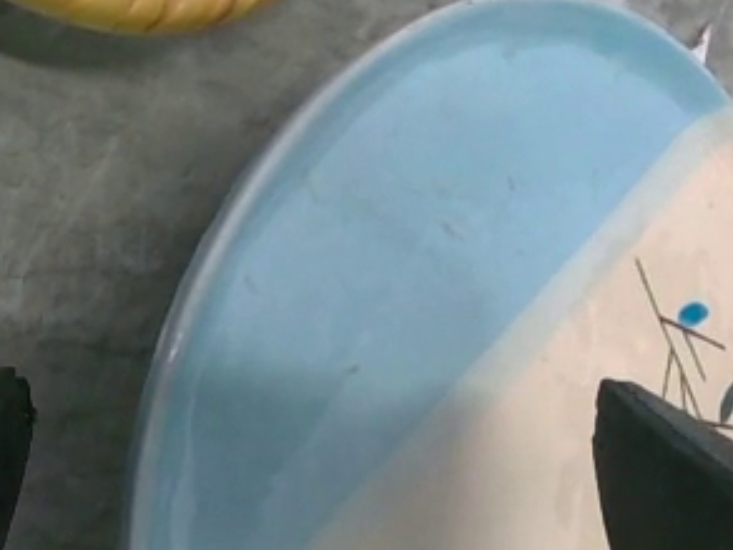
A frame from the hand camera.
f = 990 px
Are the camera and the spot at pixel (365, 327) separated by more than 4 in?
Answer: yep
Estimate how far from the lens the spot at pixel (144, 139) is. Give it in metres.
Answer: About 0.219 m from the camera.
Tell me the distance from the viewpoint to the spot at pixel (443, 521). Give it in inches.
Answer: 7.1 in.
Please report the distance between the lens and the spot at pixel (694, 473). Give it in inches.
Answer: Its depth is about 4.1 in.
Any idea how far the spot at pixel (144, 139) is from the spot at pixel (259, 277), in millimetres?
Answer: Straight line: 81 mm.
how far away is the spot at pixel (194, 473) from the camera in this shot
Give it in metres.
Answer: Estimated at 0.144 m.
